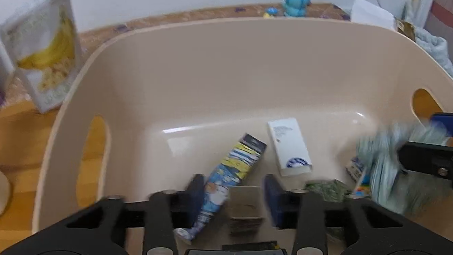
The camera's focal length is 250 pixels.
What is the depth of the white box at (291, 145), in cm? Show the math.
Real span ≈ 3.2 cm
Endpoints: (274, 151), (305, 142)
Apparent span = √((305 - 274)² + (151 - 142)²) = 32 px
Distance from the camera = focal length · real span / apparent span = 250 · 3.2 / 32 = 25.0 cm
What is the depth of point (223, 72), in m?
0.235
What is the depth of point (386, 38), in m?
0.221
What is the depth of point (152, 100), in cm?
23.8
